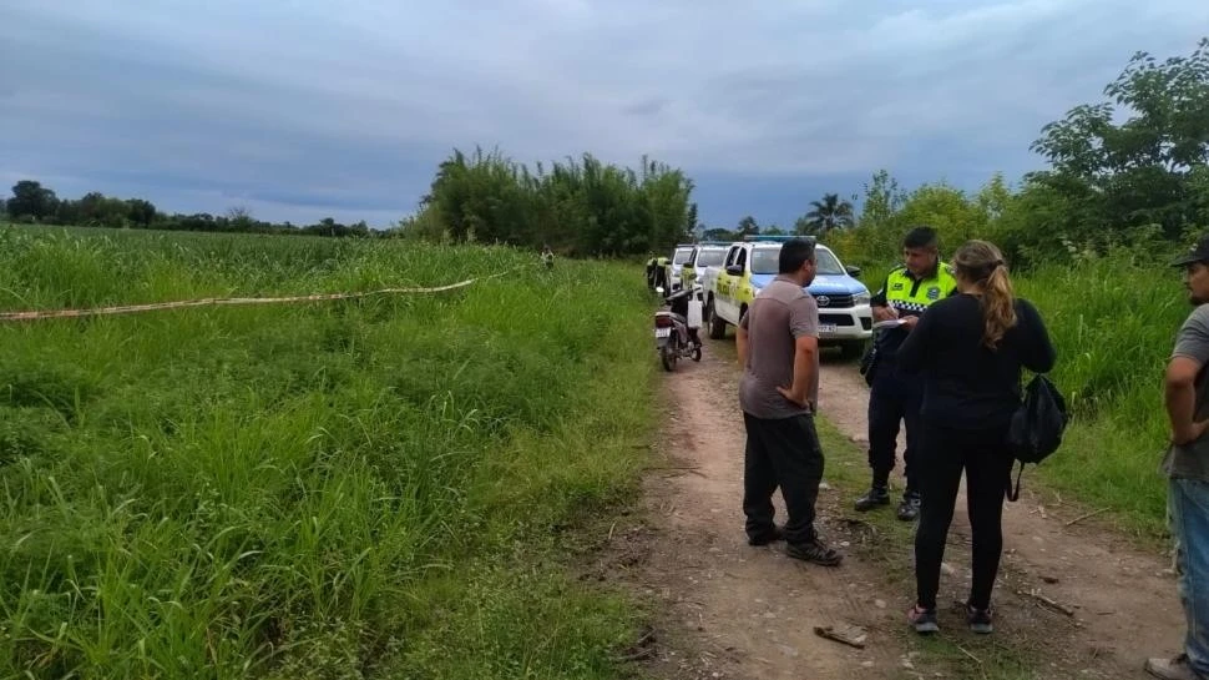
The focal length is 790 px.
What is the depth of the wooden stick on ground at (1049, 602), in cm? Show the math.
Opposite edges: (1016, 590), (1074, 616)
Real size ≈ 32.1 cm
Apparent size = √((1074 - 1016)² + (616 - 590)²) = 64 px
Depth = focal length × real size / apparent size = 790 × 32.1 / 64 = 396.2 cm
